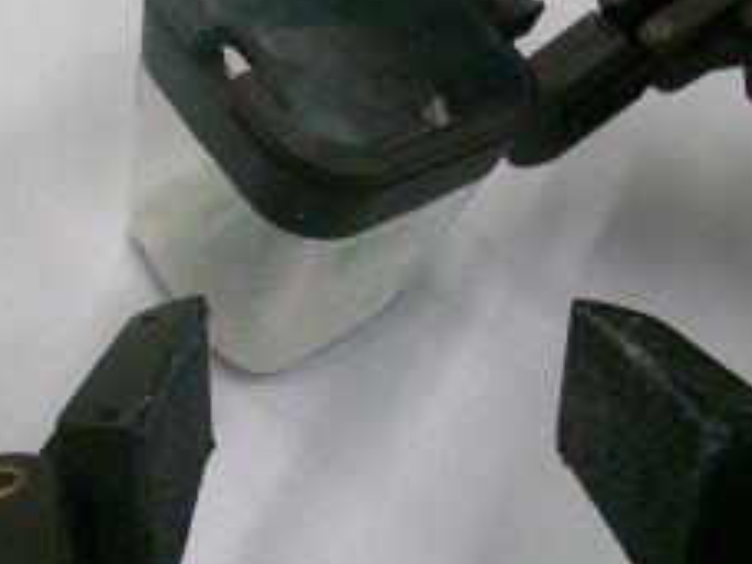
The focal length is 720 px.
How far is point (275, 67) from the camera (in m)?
0.147
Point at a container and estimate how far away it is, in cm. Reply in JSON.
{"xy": [338, 90], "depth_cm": 14.9}
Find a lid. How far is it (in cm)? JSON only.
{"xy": [344, 44], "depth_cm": 15.8}
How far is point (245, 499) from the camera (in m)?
0.186
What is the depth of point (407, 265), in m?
0.198
